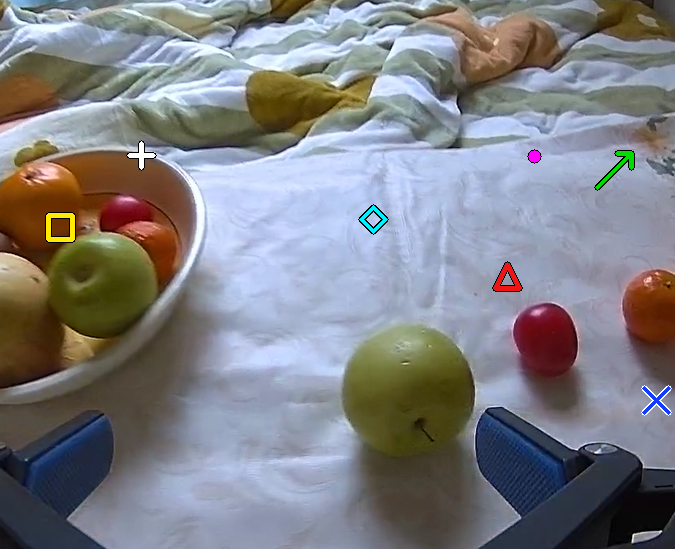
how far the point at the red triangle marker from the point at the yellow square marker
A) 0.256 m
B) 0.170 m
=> A)
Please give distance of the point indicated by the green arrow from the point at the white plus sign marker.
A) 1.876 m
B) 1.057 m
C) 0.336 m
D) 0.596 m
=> C)
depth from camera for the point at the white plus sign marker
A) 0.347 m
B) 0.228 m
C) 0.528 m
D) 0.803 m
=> A)
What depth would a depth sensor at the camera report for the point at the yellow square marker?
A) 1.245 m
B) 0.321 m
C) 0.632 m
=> B)
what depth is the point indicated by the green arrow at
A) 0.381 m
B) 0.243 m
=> A)
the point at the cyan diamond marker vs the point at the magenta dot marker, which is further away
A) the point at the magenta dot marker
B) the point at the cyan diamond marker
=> A)
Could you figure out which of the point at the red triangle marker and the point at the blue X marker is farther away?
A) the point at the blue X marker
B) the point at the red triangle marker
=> B)
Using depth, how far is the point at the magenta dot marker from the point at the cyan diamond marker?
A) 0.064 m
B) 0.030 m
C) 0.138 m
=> C)
